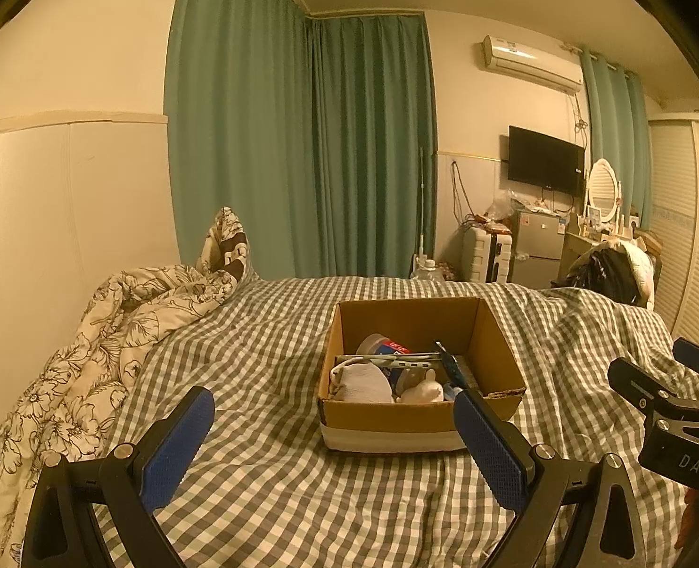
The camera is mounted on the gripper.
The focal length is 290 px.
So which is further, the spot at pixel [459, 192] or the checked bedspread seen at [274, 503]? -> the spot at pixel [459, 192]
So which is further, the spot at pixel [267, 101] or the spot at pixel [177, 329]? -> the spot at pixel [267, 101]
So which is further, the spot at pixel [454, 165] or the spot at pixel [267, 225]? -> the spot at pixel [454, 165]
So which is further, the spot at pixel [330, 553] or the spot at pixel [511, 307]? -> the spot at pixel [511, 307]
How far is the checked bedspread seen at [274, 503] to the spot at pixel [454, 165] in centimeters? -> 235.1cm
